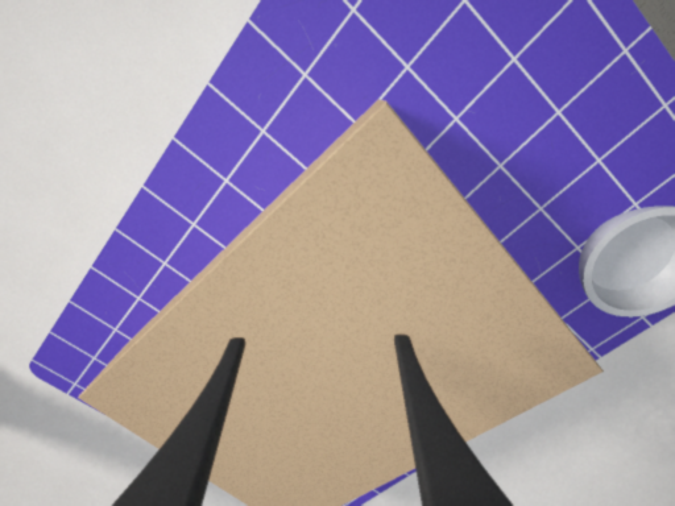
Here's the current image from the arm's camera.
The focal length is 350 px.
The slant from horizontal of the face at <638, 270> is 0°.
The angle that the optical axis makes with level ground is 65°.
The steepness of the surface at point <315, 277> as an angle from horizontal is 0°.
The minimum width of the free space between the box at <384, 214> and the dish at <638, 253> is 0.020 m.
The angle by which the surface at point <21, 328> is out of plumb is 90°.
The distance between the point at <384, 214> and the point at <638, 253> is 0.169 m.
